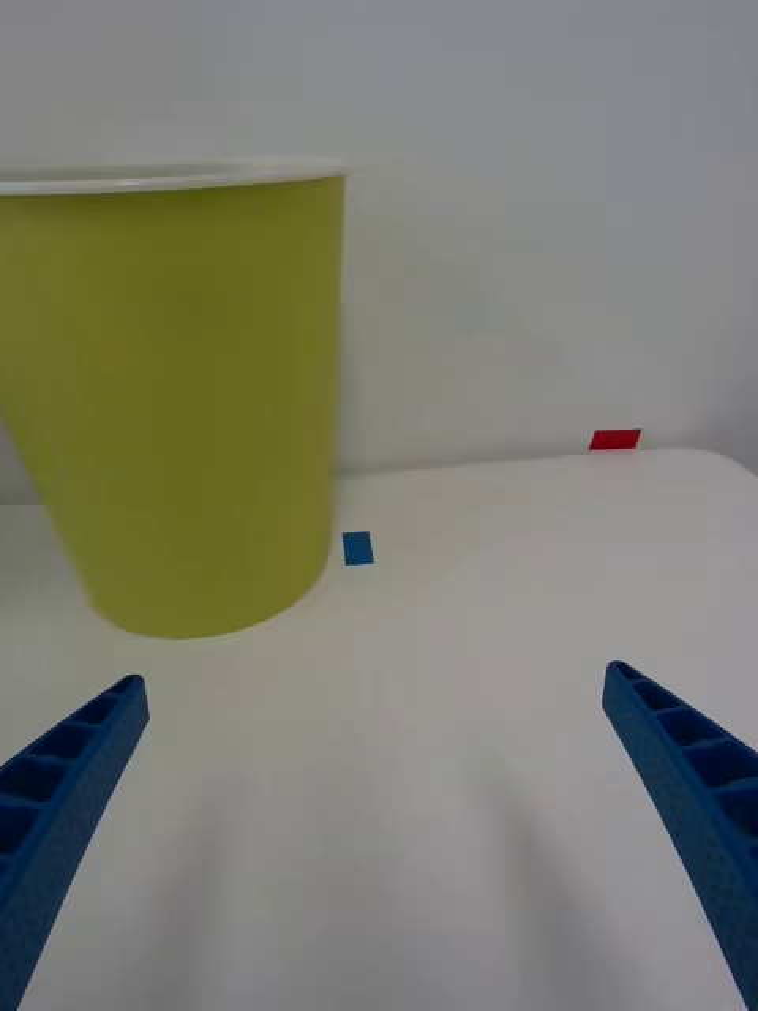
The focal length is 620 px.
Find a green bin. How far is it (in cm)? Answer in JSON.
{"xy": [180, 395], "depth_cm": 26.3}
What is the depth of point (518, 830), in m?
0.252
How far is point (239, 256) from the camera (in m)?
0.240
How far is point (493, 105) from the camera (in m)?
0.384
